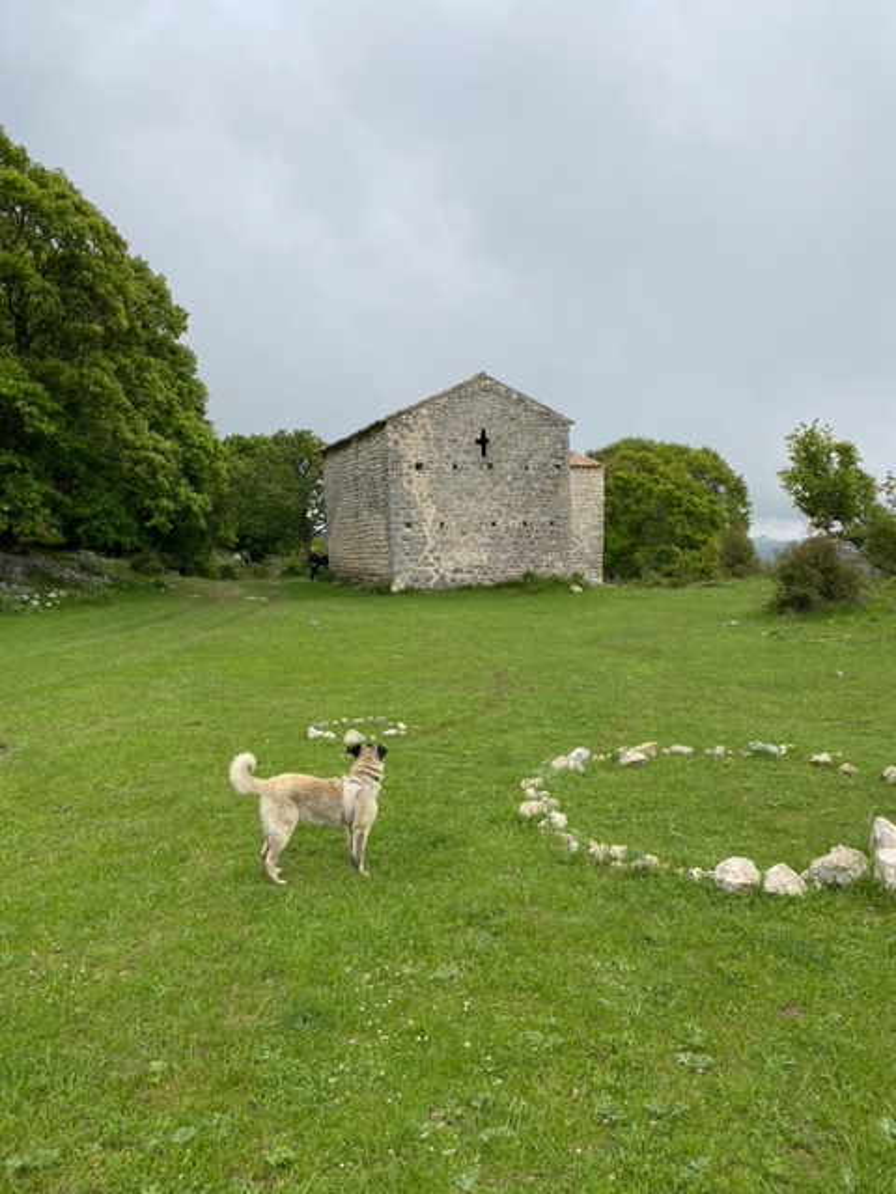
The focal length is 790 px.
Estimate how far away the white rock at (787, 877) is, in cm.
612.5
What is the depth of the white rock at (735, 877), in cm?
620.7
